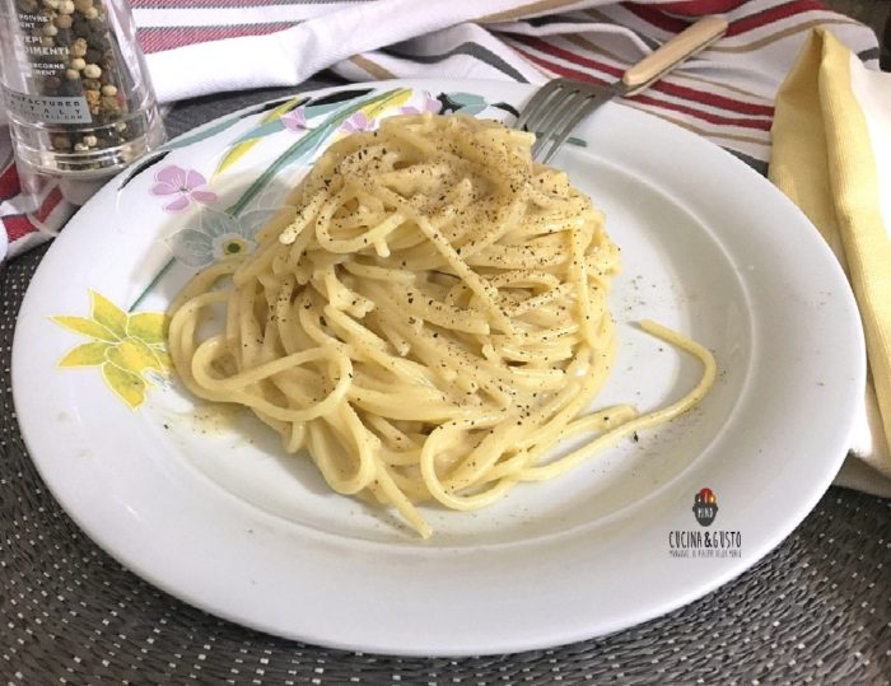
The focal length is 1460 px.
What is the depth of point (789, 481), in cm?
42.0
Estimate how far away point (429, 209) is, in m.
0.481
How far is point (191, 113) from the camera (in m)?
0.624
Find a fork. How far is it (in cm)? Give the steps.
Pixel: (588, 97)
Edges: (514, 127), (726, 23)
Size in the image = √((726 - 514)² + (127 - 23)²) = 236 px
Actual size ≈ 9.4 cm
Distance from the camera = focal length · actual size / size in the image = 1460 · 9.4 / 236 = 58.2 cm
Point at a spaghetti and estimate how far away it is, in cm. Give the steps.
Pixel: (421, 317)
Edges: (173, 317), (708, 351)
Size in the image = √((708 - 173)² + (351 - 317)²) = 536 px
Actual size ≈ 17.7 cm
Distance from the camera = focal length · actual size / size in the image = 1460 · 17.7 / 536 = 48.2 cm
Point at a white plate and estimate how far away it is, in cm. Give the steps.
Pixel: (528, 540)
Edges: (32, 444), (859, 381)
Size in the image = √((859 - 32)² + (444 - 381)²) = 829 px
Actual size ≈ 25.1 cm
Distance from the camera = focal length · actual size / size in the image = 1460 · 25.1 / 829 = 44.2 cm
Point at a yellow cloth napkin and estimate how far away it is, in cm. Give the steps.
Pixel: (845, 208)
Edges: (822, 28), (887, 494)
Size in the image = √((887 - 822)² + (494 - 28)²) = 471 px
Actual size ≈ 17.4 cm
Distance from the camera = focal length · actual size / size in the image = 1460 · 17.4 / 471 = 53.9 cm
